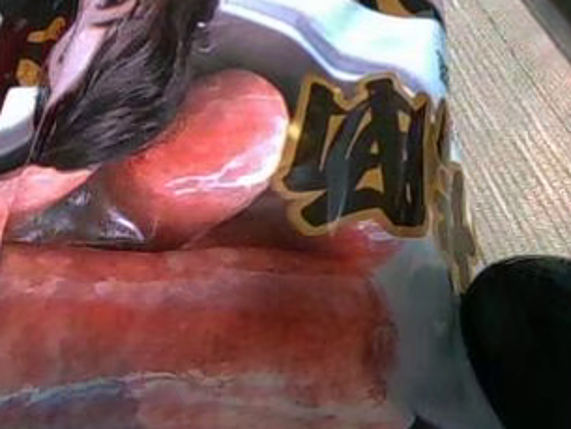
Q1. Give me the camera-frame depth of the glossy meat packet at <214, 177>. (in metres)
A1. 0.092 metres

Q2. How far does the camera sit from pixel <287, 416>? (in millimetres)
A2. 80 millimetres

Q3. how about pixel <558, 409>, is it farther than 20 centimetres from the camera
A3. no

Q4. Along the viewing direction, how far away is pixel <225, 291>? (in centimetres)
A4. 8.4 centimetres

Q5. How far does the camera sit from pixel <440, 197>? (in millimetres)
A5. 106 millimetres

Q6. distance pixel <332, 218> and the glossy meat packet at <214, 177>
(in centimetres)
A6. 1.5 centimetres

